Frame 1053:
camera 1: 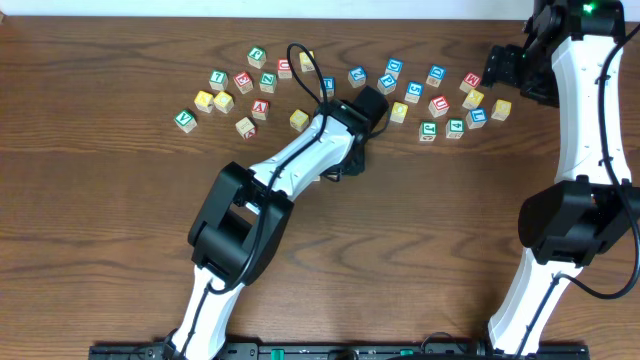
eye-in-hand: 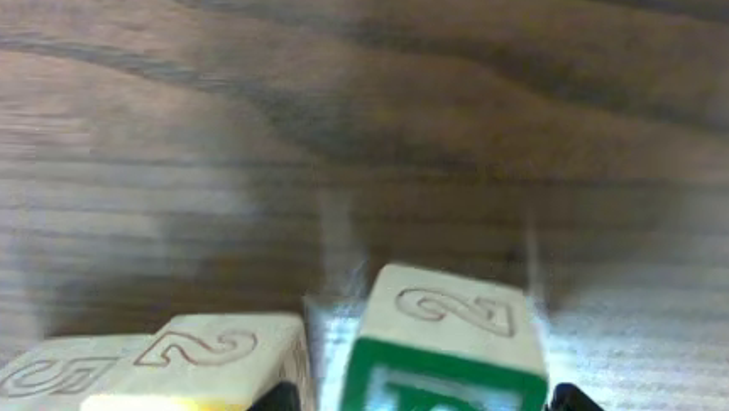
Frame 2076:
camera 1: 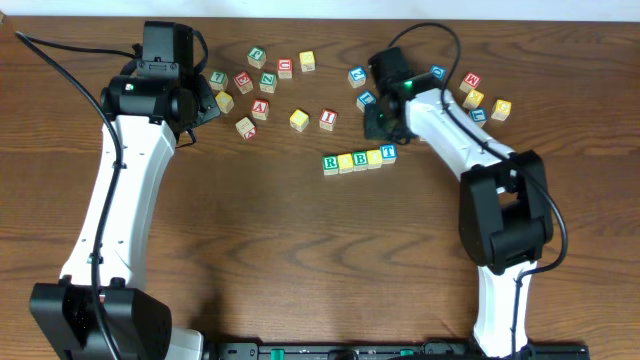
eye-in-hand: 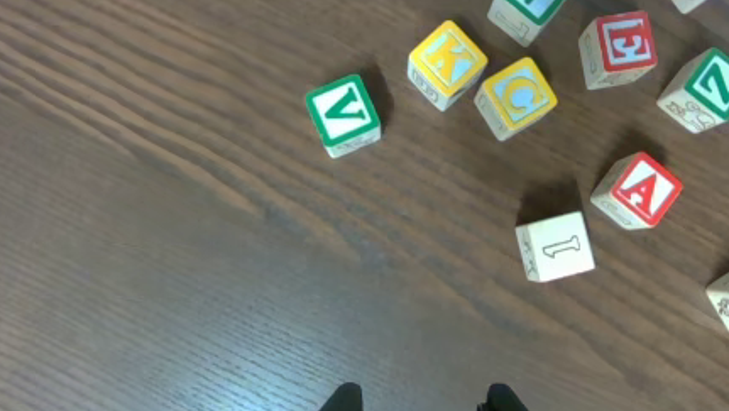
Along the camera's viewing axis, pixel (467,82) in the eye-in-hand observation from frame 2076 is 28.4 cm out.
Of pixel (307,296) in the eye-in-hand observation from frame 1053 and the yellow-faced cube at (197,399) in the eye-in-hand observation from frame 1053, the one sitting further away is pixel (307,296) in the eye-in-hand observation from frame 1053.
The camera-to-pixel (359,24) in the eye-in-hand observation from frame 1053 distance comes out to 9.8 cm.
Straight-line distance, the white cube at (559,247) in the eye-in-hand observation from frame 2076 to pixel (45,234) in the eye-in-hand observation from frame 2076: 27.3 cm.
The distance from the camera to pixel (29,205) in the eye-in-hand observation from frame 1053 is 11.9 cm.
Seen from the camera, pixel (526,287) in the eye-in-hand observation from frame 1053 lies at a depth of 10.5 cm.
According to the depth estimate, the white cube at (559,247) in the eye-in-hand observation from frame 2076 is 26.8 cm from the camera.
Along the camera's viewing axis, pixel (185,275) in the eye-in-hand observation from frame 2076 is 30.6 cm out.
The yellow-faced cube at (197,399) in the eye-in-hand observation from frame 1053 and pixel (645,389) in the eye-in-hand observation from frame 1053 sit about 8.7 cm from each other.
